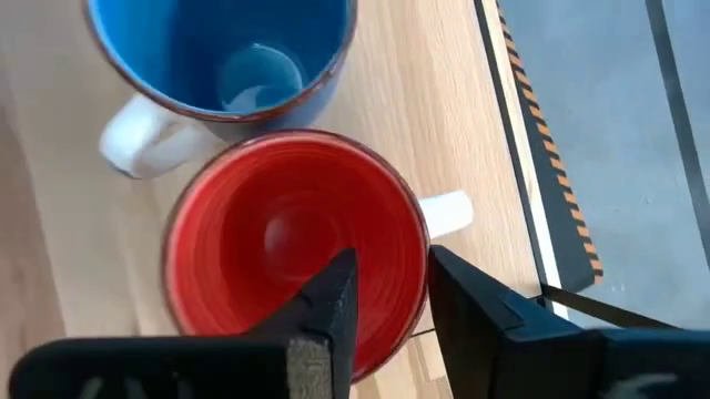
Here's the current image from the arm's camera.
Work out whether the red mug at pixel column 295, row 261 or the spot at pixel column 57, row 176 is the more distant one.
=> spot at pixel column 57, row 176
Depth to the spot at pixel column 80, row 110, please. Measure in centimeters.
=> 24.0
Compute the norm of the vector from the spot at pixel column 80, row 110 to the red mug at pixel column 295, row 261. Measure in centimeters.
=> 20.3
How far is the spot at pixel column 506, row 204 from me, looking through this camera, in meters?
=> 0.239
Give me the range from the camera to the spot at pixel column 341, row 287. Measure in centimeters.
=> 7.7
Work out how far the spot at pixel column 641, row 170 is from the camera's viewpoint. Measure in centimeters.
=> 129.3
